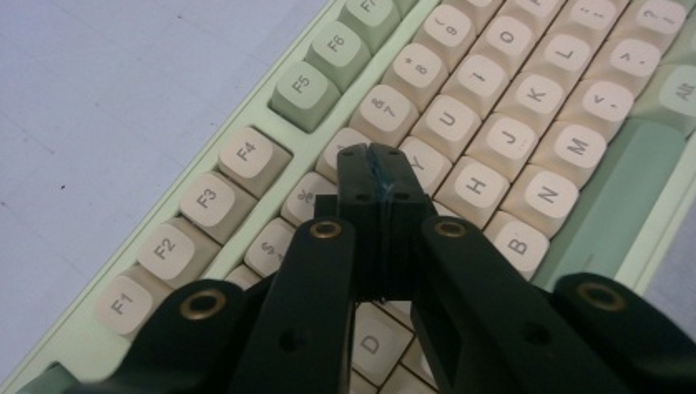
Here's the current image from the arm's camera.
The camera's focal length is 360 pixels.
Would the surface at 90,331 be more than 0.2 m from the camera in this shot? (yes/no)
no
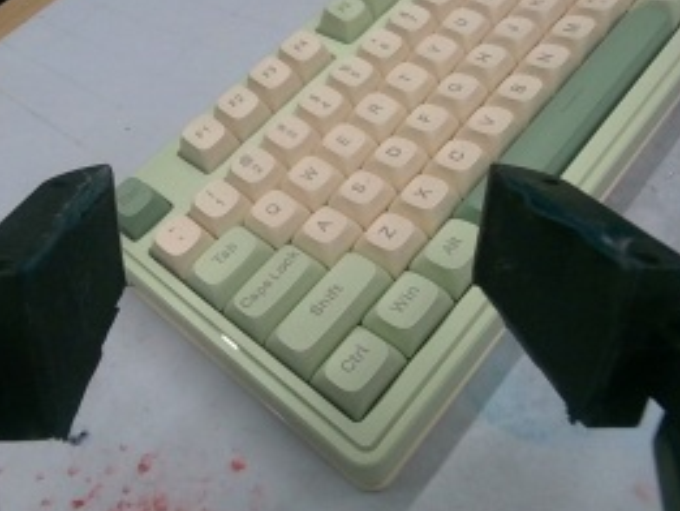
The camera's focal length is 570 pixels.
Would the surface at 254,89 be more than 0.4 m from the camera in this shot? (yes/no)
no
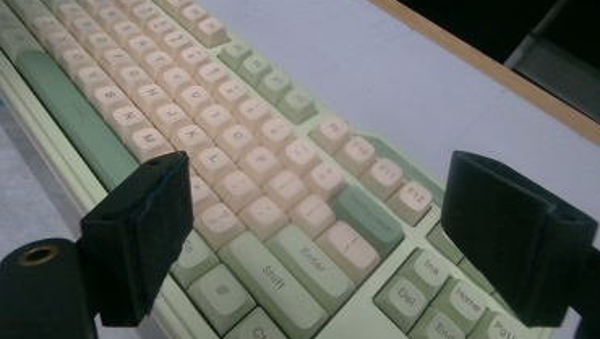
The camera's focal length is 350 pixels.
Would the surface at 482,240 be more than 0.04 m from the camera in this shot? (yes/no)
yes
